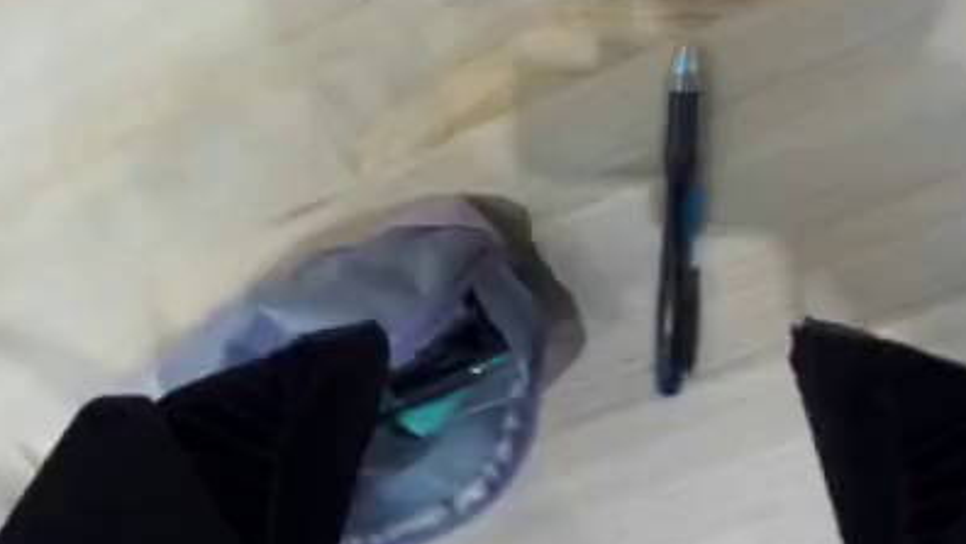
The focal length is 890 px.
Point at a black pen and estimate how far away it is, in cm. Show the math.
Pixel: (681, 147)
Edges: (675, 394), (688, 48)
Span in the image = √((688 - 675)² + (394 - 48)²) = 346 px
True span ≈ 14.1 cm
Distance = focal length · true span / span in the image = 890 · 14.1 / 346 = 36.3 cm
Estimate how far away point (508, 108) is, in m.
0.352
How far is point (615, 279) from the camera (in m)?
0.370
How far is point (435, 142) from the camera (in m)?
0.363
